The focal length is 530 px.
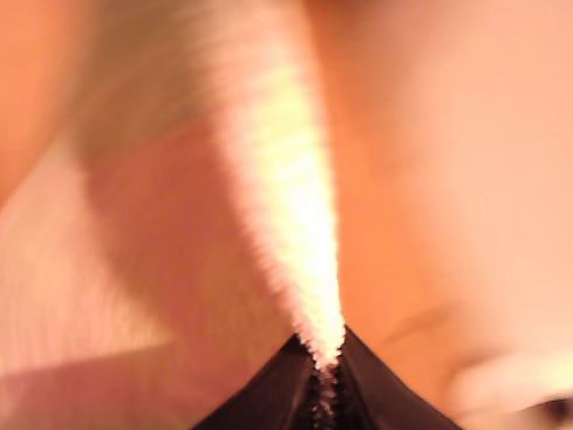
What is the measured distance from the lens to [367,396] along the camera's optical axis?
9.1 cm

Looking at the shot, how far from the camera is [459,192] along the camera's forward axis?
58.4cm

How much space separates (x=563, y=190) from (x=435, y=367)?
0.754 feet

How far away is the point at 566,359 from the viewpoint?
1.735ft

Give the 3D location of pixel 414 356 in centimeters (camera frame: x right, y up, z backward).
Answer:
(11.4, -12.7, -46.9)

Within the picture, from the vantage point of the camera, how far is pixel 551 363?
20.90 inches

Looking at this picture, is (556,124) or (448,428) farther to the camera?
(556,124)

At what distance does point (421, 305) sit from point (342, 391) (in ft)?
1.38

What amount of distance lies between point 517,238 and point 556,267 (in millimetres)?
49

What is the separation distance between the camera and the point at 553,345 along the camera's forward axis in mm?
539

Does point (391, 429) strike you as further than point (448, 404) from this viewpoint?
No

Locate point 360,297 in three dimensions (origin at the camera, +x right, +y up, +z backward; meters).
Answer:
(0.064, -0.071, -0.456)

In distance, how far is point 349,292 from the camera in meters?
0.45

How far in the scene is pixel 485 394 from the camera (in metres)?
0.51

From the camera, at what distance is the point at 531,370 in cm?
53.1

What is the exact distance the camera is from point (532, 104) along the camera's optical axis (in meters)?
0.54

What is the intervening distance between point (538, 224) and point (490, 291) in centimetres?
8.8

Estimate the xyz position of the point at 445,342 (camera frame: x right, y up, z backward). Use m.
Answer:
(0.153, -0.123, -0.504)

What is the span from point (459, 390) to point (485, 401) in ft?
0.12

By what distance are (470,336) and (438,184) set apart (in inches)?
6.60
